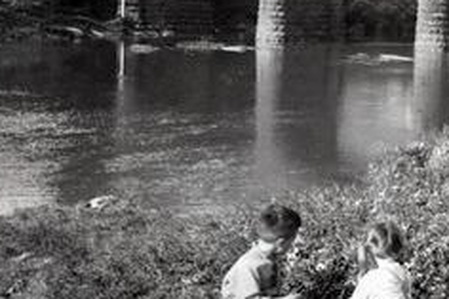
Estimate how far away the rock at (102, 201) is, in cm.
988.3
